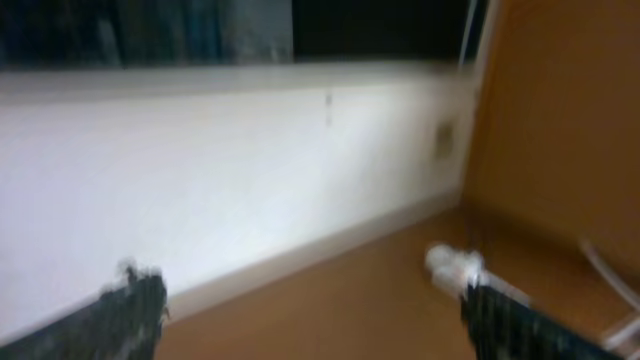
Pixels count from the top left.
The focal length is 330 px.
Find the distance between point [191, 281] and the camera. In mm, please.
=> Around 593 mm.
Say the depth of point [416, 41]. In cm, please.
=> Around 93.9 cm.
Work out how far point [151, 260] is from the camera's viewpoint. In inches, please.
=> Around 21.0 in.
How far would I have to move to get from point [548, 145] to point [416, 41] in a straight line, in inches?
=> Around 18.0 in.
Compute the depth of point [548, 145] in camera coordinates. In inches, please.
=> Around 33.3 in.
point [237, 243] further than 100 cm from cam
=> Nope.
